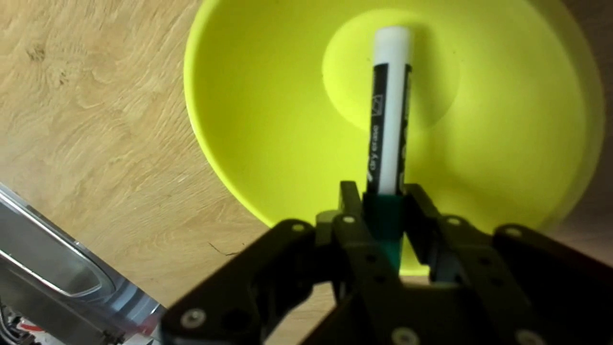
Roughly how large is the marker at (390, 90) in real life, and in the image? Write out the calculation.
Physical size ≈ 7.5 cm
Edge pixels: (385, 194), (394, 26)
Apparent size = √((394 − 385)² + (194 − 26)²) = 168 px
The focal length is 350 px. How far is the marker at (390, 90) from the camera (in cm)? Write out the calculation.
Depth = focal length × physical size / apparent size = 350 × 7.5 / 168 = 15.6 cm
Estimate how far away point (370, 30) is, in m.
0.182
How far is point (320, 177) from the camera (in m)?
0.213
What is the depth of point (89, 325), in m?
0.927
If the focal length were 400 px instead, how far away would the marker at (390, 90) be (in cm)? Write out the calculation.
Depth = focal length × physical size / apparent size = 400 × 7.5 / 168 = 17.9 cm
